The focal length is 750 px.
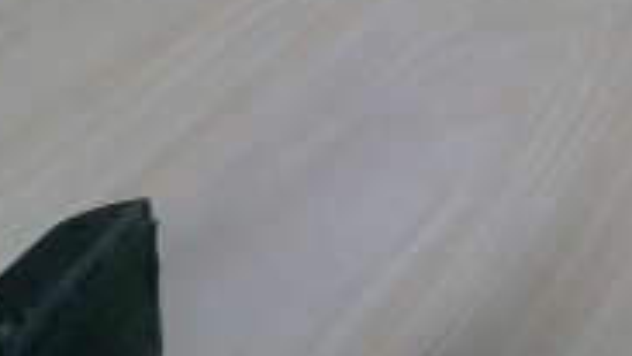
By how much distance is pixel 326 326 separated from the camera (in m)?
0.161

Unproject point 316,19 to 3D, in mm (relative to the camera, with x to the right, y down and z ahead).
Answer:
(0, -43, 205)

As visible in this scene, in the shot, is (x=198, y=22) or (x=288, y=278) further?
(x=198, y=22)

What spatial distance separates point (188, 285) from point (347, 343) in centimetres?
3.7

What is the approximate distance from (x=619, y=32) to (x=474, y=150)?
58mm

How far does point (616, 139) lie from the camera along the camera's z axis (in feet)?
0.597

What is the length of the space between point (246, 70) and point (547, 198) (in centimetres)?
8.2

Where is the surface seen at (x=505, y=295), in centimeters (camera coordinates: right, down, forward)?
(4.2, 2.6, 16.2)

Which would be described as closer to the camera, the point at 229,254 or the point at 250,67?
the point at 229,254

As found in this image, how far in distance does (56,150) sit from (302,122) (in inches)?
2.33

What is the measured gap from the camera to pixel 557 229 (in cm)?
17.0

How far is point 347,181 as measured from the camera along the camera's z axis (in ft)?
0.586

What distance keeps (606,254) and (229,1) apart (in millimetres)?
119

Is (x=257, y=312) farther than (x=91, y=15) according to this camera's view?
No

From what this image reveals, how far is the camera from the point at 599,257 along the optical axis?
16.6 centimetres

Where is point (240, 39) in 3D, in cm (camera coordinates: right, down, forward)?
(-2.0, -3.6, 20.2)

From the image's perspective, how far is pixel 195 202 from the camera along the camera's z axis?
17.7 cm

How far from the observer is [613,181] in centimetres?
17.6

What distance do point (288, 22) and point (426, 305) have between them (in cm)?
8.7

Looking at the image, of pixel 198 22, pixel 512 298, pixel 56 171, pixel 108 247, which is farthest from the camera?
pixel 198 22

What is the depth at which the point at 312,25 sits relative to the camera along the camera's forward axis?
20.4 centimetres

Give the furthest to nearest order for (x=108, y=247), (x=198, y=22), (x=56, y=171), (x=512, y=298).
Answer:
(x=198, y=22), (x=56, y=171), (x=512, y=298), (x=108, y=247)

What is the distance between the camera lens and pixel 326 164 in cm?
18.1
